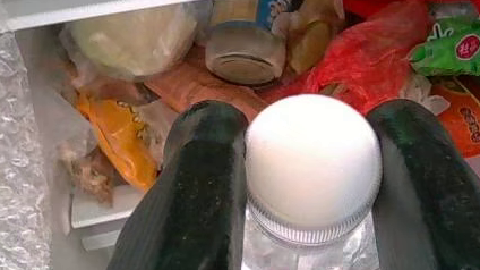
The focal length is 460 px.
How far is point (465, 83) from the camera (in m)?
0.456
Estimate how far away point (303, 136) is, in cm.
8.9
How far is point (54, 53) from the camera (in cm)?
42.0
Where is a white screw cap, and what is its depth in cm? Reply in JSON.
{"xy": [313, 162], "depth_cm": 8.7}
